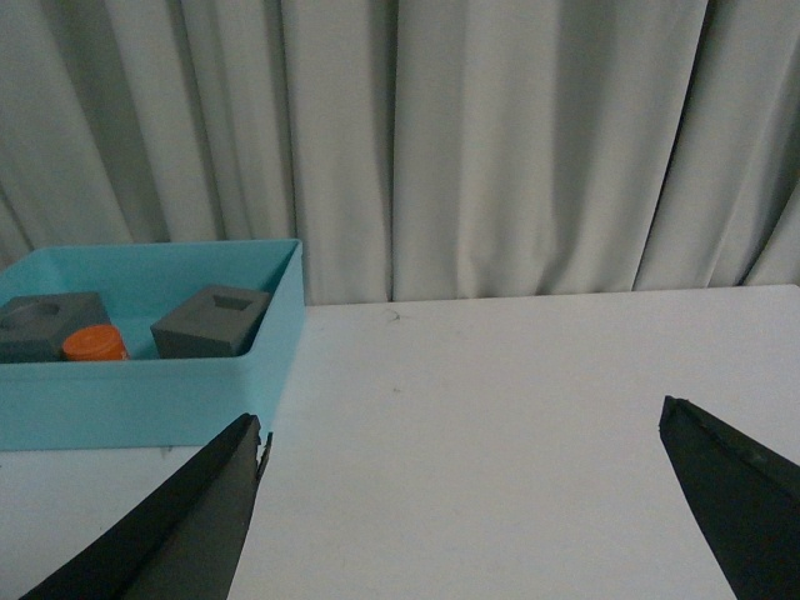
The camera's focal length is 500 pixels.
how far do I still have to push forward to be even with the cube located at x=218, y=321 12.3 in more.
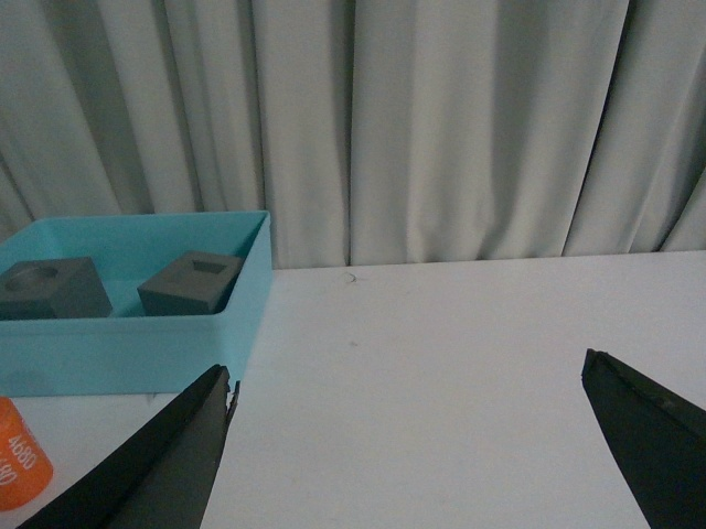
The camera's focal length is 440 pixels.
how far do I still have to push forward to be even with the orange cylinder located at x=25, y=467 5.6 in more.
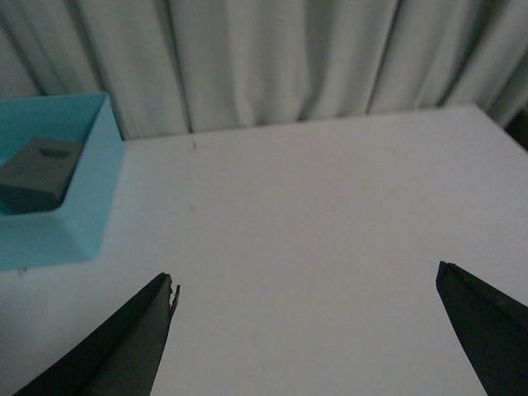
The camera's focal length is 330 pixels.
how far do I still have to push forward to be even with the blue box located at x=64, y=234 8.3 in more.
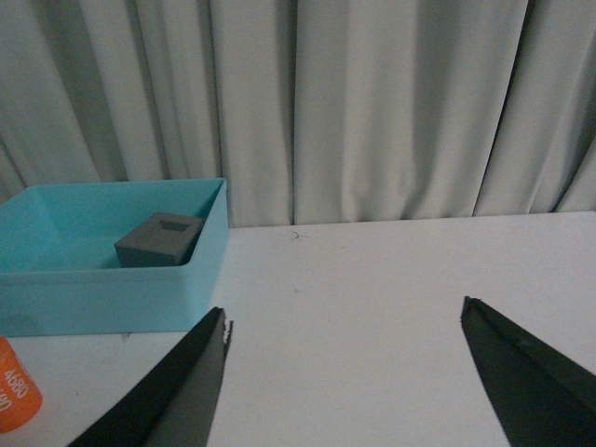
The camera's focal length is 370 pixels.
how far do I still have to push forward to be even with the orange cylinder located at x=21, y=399 5.5 in more.
